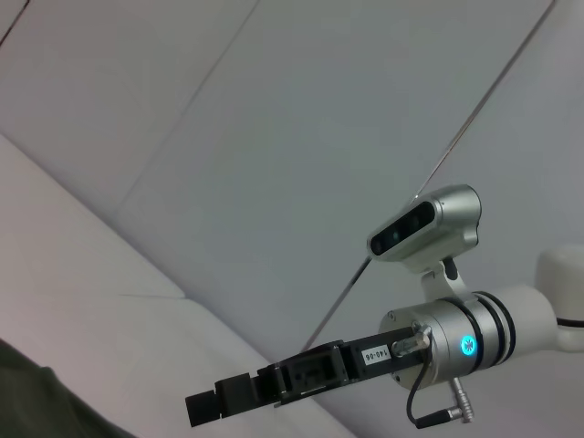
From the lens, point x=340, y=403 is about 76.9 centimetres away.
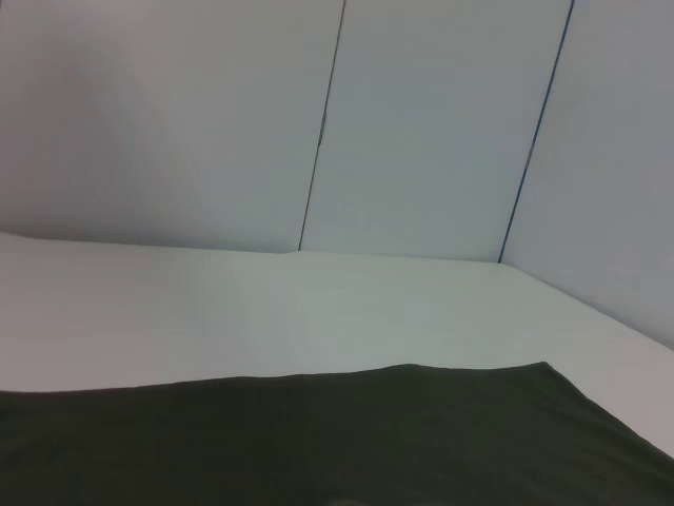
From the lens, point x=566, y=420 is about 56.7 centimetres away.
